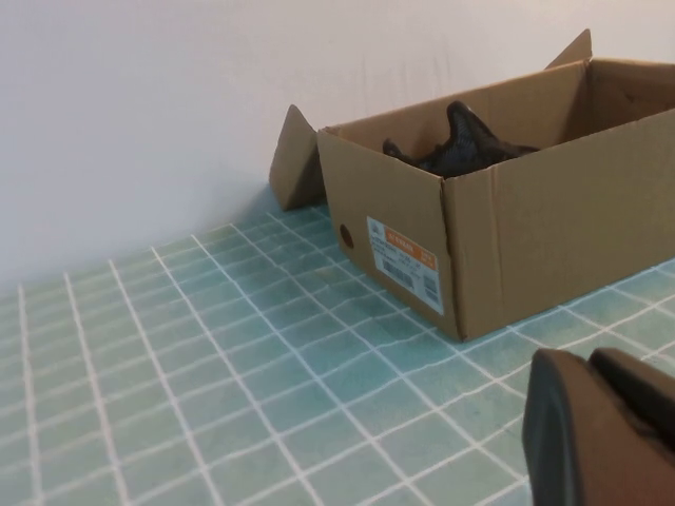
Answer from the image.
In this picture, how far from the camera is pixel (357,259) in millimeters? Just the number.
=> 598
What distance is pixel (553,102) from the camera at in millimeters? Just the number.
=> 678
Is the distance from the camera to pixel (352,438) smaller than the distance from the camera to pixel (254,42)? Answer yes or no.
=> Yes.
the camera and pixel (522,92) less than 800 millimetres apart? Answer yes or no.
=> Yes.
